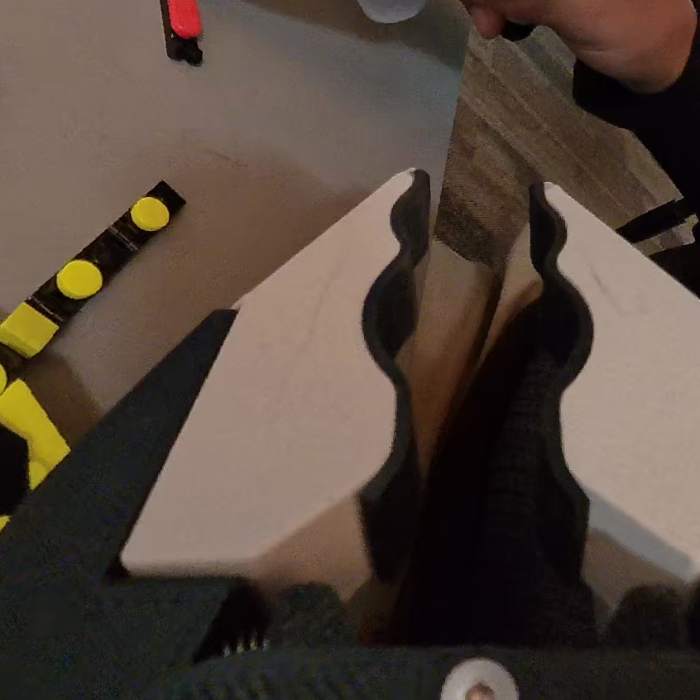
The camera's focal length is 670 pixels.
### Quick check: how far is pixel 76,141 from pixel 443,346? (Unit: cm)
13.0 centimeters

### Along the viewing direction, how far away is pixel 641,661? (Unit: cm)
5.3 centimeters

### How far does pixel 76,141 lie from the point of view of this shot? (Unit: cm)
17.1 centimeters

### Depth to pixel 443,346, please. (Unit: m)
0.240 meters

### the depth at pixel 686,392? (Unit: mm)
77 millimeters

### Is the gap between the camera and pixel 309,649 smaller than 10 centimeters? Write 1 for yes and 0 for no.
1

